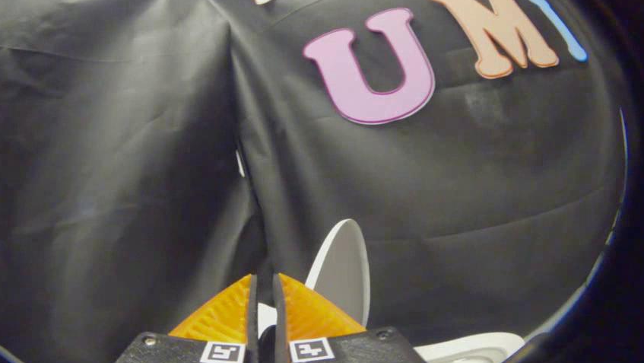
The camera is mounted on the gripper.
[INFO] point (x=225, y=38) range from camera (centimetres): 60
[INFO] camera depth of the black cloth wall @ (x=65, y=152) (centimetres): 23
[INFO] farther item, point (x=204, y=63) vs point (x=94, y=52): point (x=204, y=63)
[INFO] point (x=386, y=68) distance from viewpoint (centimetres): 47
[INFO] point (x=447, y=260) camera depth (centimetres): 46
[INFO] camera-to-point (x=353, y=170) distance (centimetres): 52
